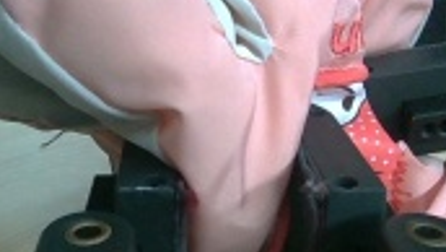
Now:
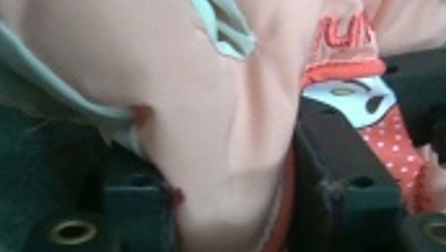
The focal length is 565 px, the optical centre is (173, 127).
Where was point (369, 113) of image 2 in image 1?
moved
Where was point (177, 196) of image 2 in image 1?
moved
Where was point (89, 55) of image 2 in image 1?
moved
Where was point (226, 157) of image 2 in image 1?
moved
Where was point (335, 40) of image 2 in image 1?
moved
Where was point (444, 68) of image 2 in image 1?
moved
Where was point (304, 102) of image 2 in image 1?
moved
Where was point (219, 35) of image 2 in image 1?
moved
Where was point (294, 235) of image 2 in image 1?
on the gripper
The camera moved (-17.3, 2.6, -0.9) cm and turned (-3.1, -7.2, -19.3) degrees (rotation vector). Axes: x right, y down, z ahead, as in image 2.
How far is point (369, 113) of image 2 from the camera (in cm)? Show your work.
In image 1: it moved, so can't triangulate
Depth ≈ 9.7 cm
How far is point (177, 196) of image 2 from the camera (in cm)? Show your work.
In image 1: it moved, so can't triangulate
Depth ≈ 8.0 cm
